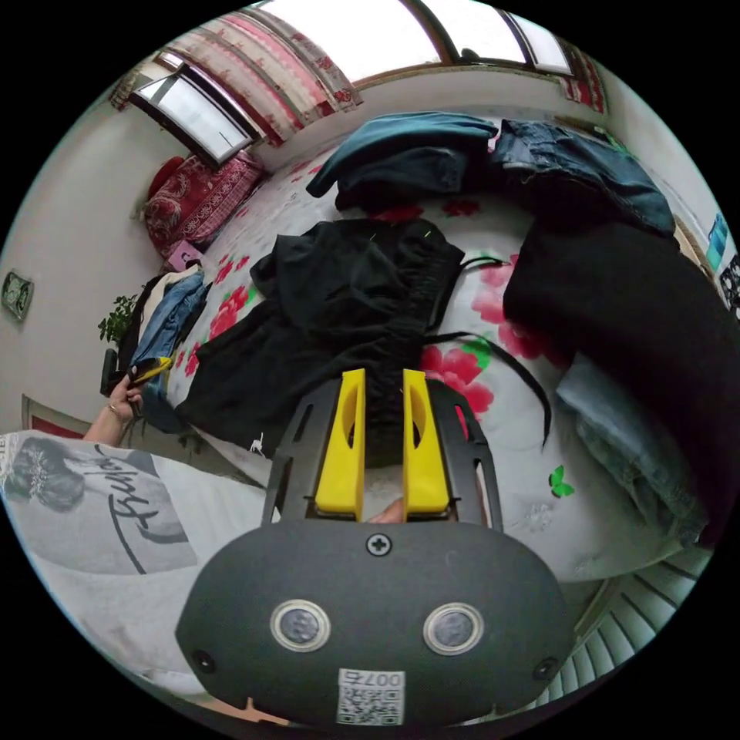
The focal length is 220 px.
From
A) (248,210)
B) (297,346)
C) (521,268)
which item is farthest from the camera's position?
(248,210)

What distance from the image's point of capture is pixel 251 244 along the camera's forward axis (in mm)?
636

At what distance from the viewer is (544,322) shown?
18.0 cm

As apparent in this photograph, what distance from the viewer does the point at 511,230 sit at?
26.5cm

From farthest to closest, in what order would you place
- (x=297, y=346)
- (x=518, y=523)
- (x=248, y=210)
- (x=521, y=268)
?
(x=248, y=210)
(x=297, y=346)
(x=521, y=268)
(x=518, y=523)

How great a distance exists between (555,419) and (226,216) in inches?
72.83

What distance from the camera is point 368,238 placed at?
0.351 metres

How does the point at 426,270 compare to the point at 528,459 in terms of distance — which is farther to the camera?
the point at 426,270

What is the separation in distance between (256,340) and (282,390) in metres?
0.141

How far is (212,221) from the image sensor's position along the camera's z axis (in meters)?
0.964

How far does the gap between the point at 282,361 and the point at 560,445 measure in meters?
0.389

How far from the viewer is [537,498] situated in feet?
0.527

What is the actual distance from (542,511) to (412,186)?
0.534 metres

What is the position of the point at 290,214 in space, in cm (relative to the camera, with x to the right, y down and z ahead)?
(-27.7, -56.4, 58.8)

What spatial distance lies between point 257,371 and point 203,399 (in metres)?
0.186

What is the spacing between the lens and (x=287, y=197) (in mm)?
704

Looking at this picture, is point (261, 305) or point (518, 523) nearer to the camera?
point (518, 523)

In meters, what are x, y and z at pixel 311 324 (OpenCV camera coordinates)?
(-0.092, -0.083, 0.315)

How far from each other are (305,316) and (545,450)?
36.6cm

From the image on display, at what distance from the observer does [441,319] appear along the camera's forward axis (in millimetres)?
265

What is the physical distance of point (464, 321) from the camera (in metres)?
0.253

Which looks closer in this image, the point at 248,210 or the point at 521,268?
the point at 521,268

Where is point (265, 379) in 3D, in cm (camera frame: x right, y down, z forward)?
(-17.5, -0.1, 33.3)
